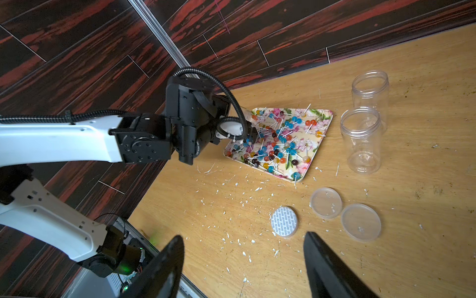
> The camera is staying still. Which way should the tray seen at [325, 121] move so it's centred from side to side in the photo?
Left.
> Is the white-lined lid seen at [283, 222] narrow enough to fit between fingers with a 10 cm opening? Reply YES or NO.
YES.
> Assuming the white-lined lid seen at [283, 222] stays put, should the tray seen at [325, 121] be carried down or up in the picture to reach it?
Down.
